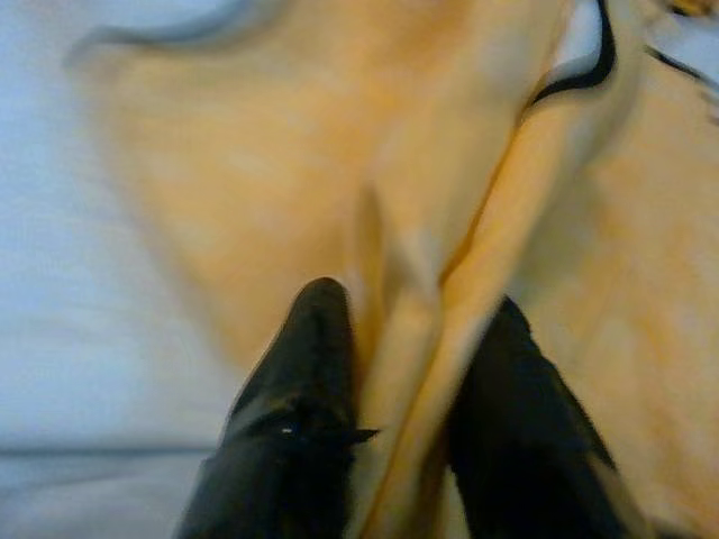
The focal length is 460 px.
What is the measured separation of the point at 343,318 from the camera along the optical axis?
74 mm

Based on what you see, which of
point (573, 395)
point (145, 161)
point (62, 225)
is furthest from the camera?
point (62, 225)

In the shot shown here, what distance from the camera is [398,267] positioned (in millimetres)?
75

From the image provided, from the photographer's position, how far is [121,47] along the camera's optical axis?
0.181 meters

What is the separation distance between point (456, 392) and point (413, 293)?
0.016m

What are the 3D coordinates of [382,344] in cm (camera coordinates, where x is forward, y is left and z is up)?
(7.1, -0.4, -1.2)

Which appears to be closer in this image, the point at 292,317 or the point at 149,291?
the point at 292,317

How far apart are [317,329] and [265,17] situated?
0.504 ft

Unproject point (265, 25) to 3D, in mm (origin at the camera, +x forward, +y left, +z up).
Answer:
(176, 36, 94)

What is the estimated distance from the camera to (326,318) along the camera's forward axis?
0.237 feet

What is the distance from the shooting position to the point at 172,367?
0.170m

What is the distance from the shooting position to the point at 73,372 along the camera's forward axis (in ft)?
0.559

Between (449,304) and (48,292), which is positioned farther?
(48,292)

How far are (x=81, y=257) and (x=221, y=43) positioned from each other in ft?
0.344

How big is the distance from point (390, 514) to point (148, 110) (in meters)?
0.161

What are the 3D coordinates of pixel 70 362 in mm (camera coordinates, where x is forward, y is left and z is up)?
(172, 108, -35)

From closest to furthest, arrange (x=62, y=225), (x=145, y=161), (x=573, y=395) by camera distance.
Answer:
(x=573, y=395)
(x=145, y=161)
(x=62, y=225)

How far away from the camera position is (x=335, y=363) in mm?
64

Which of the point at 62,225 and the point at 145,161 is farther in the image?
the point at 62,225

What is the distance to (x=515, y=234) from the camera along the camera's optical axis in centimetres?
7.8

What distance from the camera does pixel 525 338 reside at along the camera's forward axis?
0.220 ft
